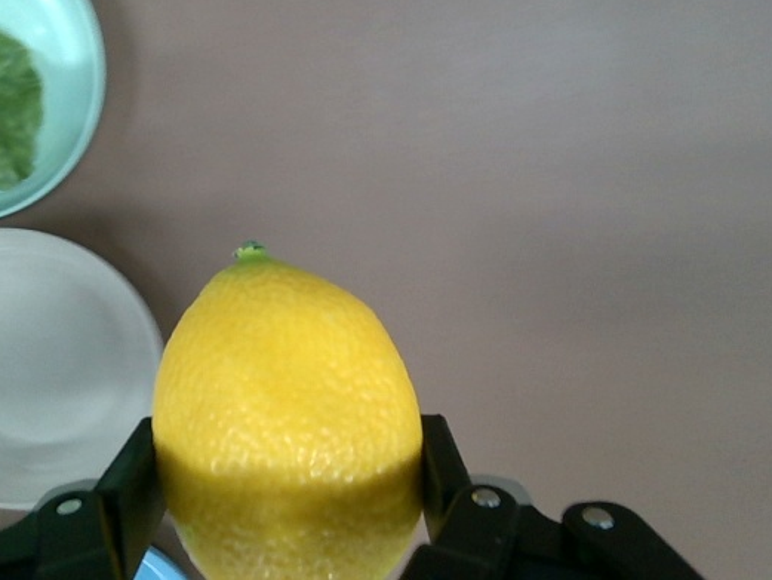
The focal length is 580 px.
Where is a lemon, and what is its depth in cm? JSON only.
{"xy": [288, 417], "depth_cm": 12.1}
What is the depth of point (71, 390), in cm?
38.2
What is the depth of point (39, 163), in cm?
35.8
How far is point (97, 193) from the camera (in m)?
0.371
